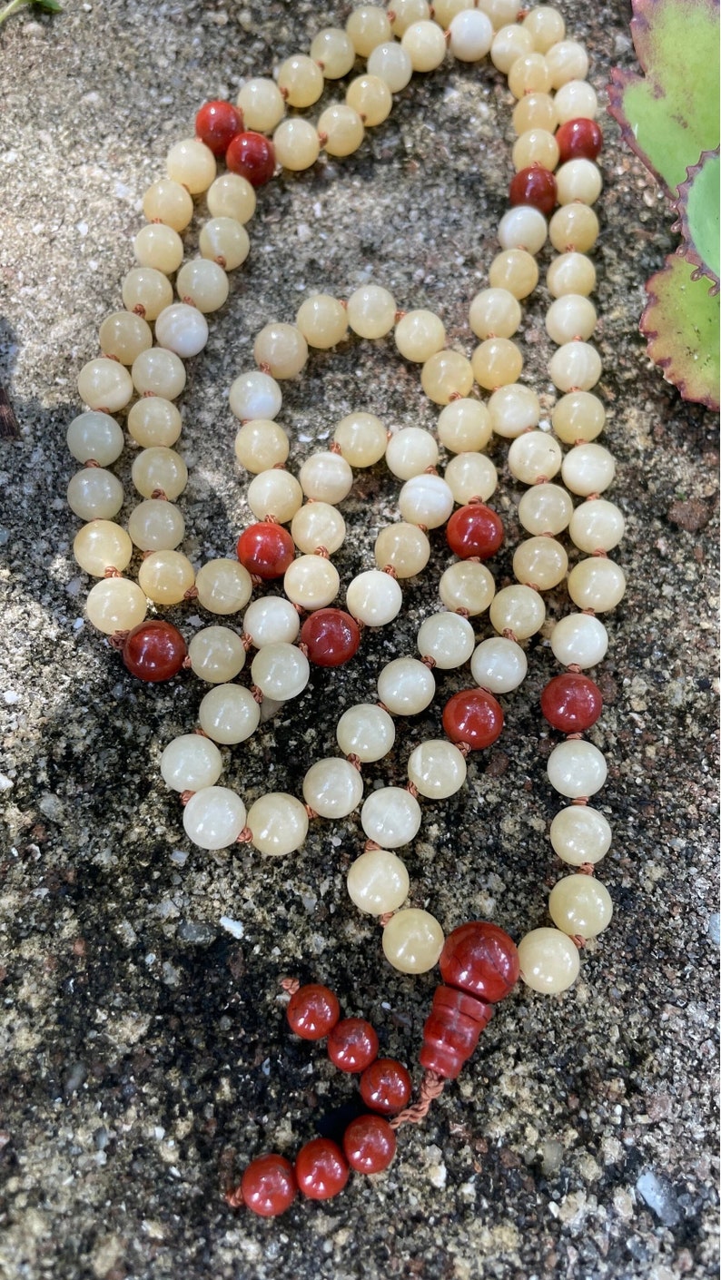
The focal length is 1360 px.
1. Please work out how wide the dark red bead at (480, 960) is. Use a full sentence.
A grasp on the dark red bead at (480, 960) requires a jaw opening of about 11 mm.
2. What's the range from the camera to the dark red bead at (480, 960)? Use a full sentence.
From the lens, the dark red bead at (480, 960) is about 180 mm away.
